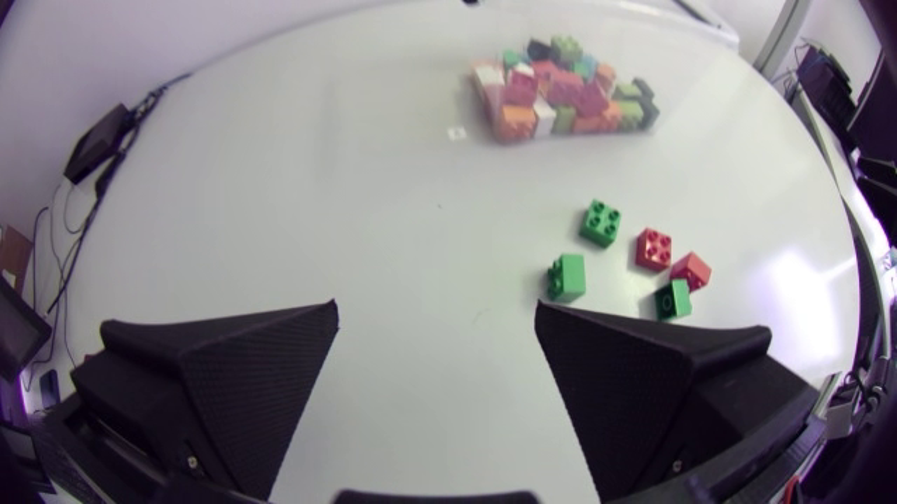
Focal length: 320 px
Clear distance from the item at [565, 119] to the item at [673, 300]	18.2 cm
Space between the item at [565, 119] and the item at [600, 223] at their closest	8.9 cm
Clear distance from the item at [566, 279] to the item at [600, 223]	3.6 cm
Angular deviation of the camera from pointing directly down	21 degrees
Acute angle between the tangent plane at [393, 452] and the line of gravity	90 degrees
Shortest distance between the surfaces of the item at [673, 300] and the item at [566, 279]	8.5 cm
